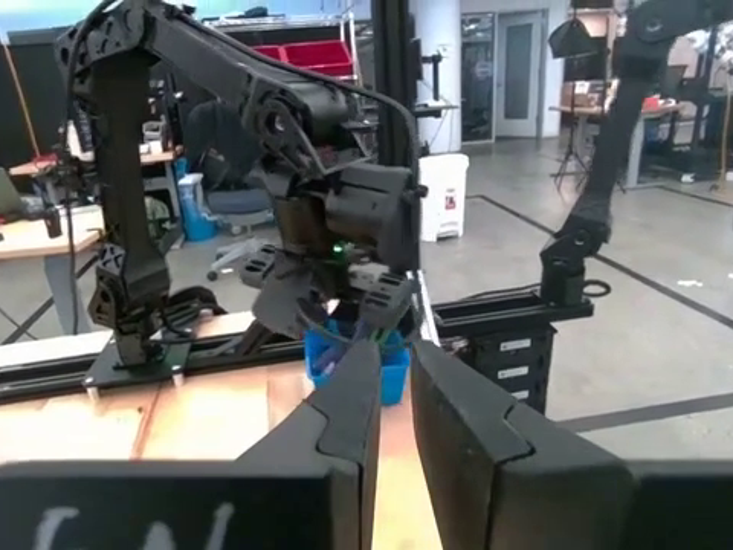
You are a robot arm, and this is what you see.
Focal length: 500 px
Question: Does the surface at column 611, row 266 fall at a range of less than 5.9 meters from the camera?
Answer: Yep.

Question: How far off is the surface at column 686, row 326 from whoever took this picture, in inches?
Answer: 101.1

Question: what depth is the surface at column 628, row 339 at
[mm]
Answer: 2454

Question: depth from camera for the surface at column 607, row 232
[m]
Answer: 0.697

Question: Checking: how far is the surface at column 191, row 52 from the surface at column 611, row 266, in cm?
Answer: 358.0

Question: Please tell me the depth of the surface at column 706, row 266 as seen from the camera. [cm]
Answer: 332.7

